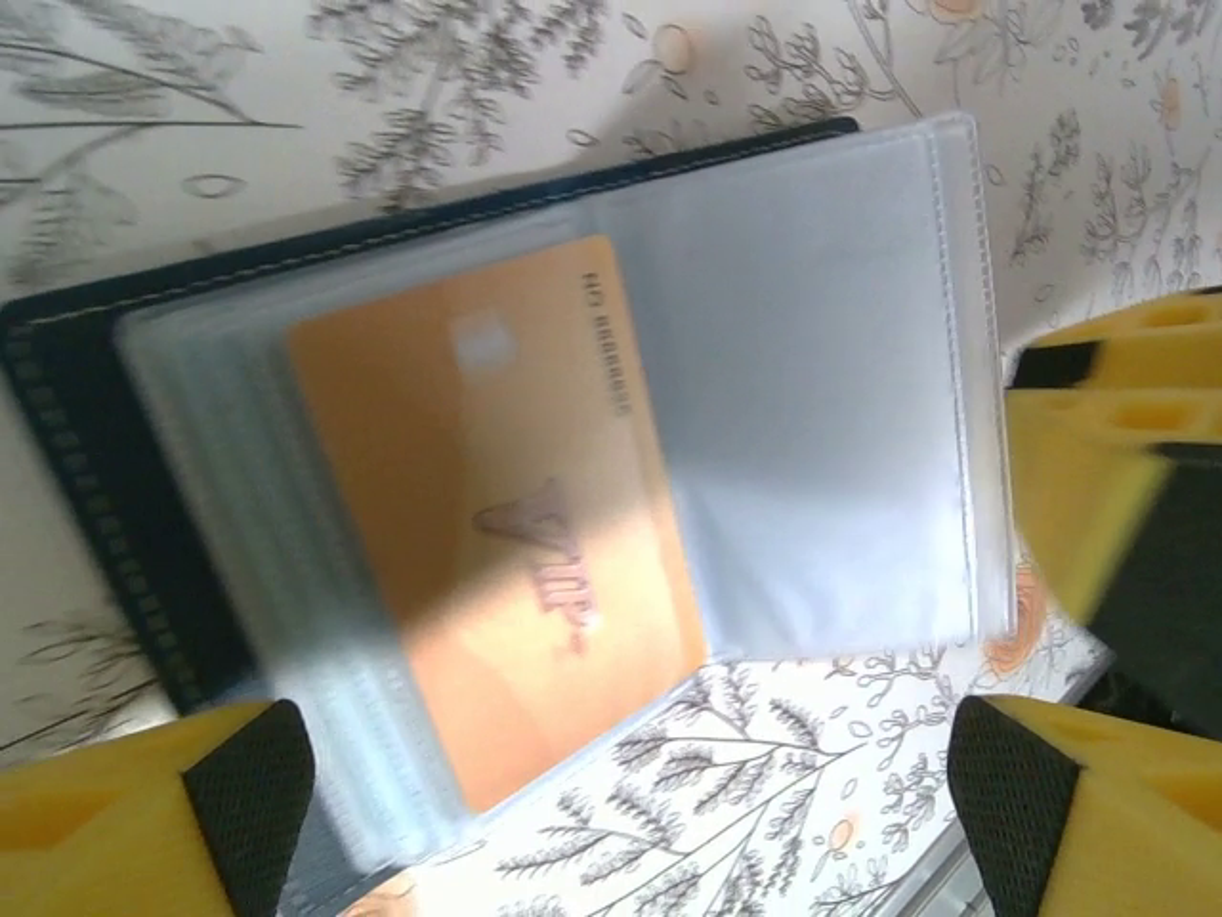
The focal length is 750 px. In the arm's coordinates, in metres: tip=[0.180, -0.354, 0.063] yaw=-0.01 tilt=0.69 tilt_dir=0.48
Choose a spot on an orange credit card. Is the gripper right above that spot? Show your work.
Orange credit card: at (497, 535)
Spot straight below the gripper: (502, 644)
Gap right in the picture ≈ 0.000 m
Gap up in the picture ≈ 0.019 m
Picture right, in the arm's axes = (cos(yaw), sin(yaw)) = (cos(-0.01), sin(-0.01)) = (1.000, -0.010)
Picture up, in the arm's axes = (-sin(yaw), cos(yaw)) = (0.010, 1.000)
Move = gap right * picture right + gap up * picture up = 0.000 * (1.000, -0.010) + 0.019 * (0.010, 1.000) = (0.000, 0.019) m
Goal = tip + move = (0.180, -0.354) + (0.000, 0.019) = (0.180, -0.335) m
Length of the move = sqrt(0.000^2 + 0.019^2) = 0.019 m
Lined up (within 0.02 m)? 0.019 < 0.02, so yes
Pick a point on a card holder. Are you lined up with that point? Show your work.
Card holder: at (802, 402)
Spot straight below the gripper: (502, 644)
Gap right in the picture ≈ 0.052 m
Gap up in the picture ≈ 0.038 m
Picture right, in the arm's axes = (cos(yaw), sin(yaw)) = (cos(-0.01), sin(-0.01)) = (1.000, -0.010)
Picture up, in the arm's axes = (-sin(yaw), cos(yaw)) = (0.010, 1.000)
Move = gap right * picture right + gap up * picture up = 0.052 * (1.000, -0.010) + 0.038 * (0.010, 1.000) = (0.052, 0.037) m
Goal = tip + move = (0.180, -0.354) + (0.052, 0.037) = (0.232, -0.317) m
Length of the move = sqrt(0.052^2 + 0.037^2) = 0.064 m
Lined up (within 0.02 m)? 0.064 >= 0.02, so no
